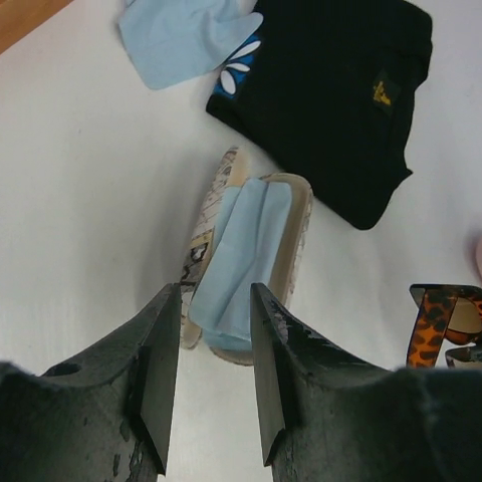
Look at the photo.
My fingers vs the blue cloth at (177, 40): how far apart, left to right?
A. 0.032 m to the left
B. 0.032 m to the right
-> A
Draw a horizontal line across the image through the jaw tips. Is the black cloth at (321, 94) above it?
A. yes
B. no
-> A
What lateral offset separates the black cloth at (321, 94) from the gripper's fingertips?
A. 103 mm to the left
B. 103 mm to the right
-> B
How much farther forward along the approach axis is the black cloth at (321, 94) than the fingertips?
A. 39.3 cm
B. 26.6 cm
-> B
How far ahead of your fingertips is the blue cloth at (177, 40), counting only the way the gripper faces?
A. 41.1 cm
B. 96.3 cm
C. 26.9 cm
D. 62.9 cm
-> C
